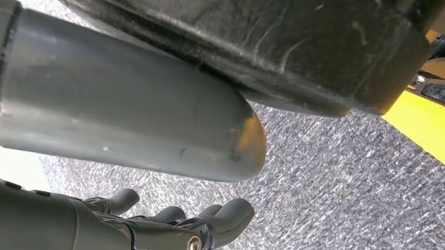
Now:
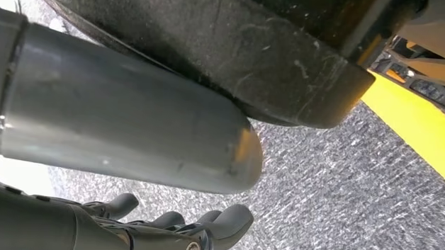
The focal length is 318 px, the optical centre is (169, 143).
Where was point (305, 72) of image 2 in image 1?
[364, 37]
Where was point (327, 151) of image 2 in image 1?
[341, 165]
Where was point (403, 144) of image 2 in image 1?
[422, 152]
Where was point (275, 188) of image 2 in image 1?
[291, 206]
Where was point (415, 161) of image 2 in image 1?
[437, 168]
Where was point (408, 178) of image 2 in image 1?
[432, 187]
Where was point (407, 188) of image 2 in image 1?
[432, 197]
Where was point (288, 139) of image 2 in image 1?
[299, 155]
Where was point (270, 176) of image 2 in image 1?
[284, 195]
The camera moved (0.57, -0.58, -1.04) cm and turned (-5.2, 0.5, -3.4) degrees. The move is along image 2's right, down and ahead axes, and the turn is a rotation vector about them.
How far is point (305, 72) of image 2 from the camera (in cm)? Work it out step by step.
In image 1: (364, 37)
Lens distortion: small
With the camera's turn undone = (364, 37) rotated by (5.2, -0.5, 3.4) degrees = (374, 17)
Parallax in x = 374 − 305 = 69 px
Pixels from centre = 374 − 169 = 205 px
Depth = (focal length × move right − pixels from centre × move ahead) / parallax = (318 × 0.57 − 205 × (-1.04)) / 69 = (181.26 − (-213.2)) / 69 = 394.46 / 69 = 5.7 cm
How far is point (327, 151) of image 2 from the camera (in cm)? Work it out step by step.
In image 1: (341, 165)
Lens distortion: small
With the camera's turn undone = (341, 165) rotated by (5.2, -0.5, 3.4) degrees = (336, 146)
Parallax in x = 336 − 327 = 9 px, too small to triangulate
Depth by eye ≈ 35.0 cm
